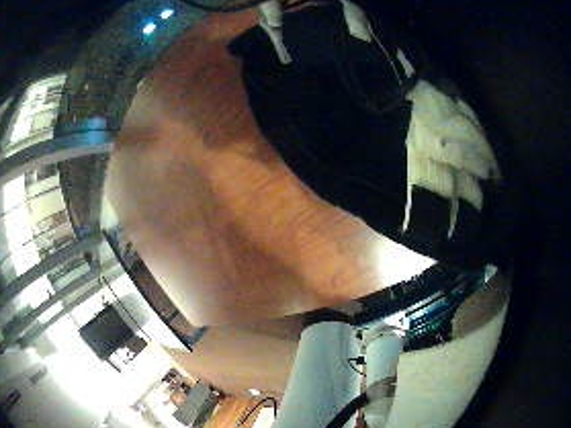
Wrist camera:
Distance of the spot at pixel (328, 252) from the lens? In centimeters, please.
22.0 cm.
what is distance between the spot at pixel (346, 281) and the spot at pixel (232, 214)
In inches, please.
8.2 in.
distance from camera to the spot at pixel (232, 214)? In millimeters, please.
235 mm.
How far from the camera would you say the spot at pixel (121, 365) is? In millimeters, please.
1285 mm.
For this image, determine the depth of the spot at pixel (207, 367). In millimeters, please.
2017 mm.
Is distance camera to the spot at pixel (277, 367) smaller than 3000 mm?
Yes.
